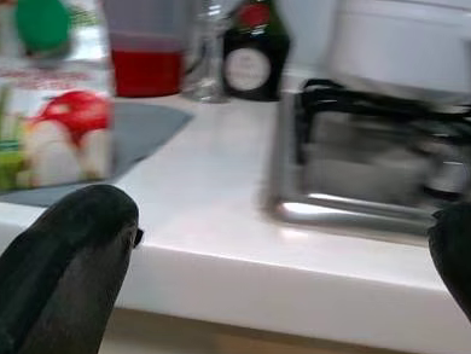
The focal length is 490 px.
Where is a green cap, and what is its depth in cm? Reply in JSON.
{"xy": [41, 16], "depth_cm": 25.4}
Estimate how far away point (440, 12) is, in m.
0.485
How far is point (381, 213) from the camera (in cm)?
27.1
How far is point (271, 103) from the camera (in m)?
0.670
